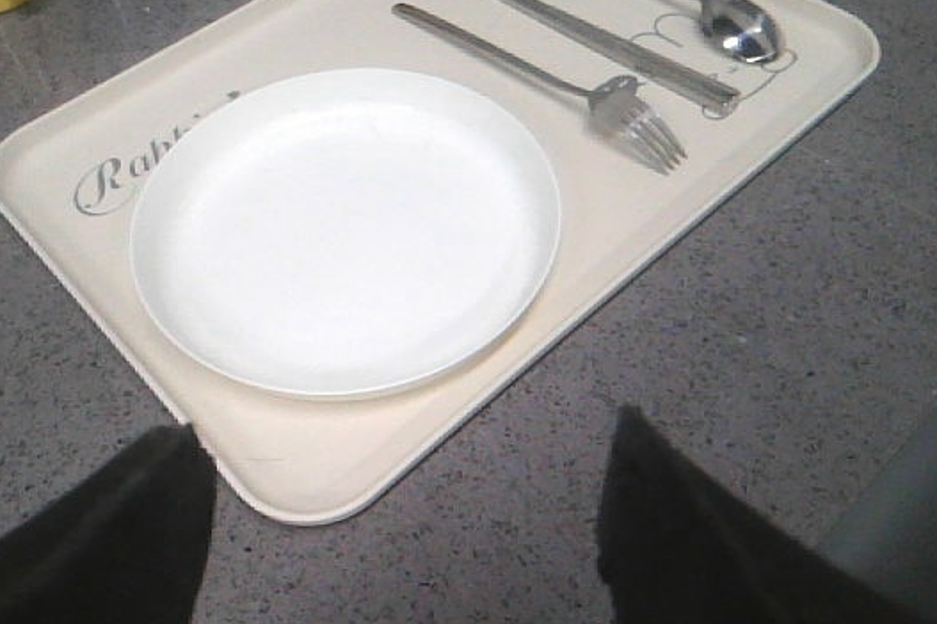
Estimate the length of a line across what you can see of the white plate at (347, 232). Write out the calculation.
Actual span ~ 18.0 cm
Edge pixels: (132, 233), (557, 233)
Apparent span = 557 - 132 = 425 px
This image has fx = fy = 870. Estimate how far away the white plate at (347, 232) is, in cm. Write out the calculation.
Distance from the camera = focal length * actual span / apparent span = 870 * 18.0 / 425 = 36.8 cm
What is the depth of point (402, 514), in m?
0.311
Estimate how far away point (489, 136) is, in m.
0.404
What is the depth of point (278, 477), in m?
0.320
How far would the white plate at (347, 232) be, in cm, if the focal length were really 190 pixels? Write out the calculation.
Distance from the camera = focal length * actual span / apparent span = 190 * 18.0 / 425 = 8.0 cm
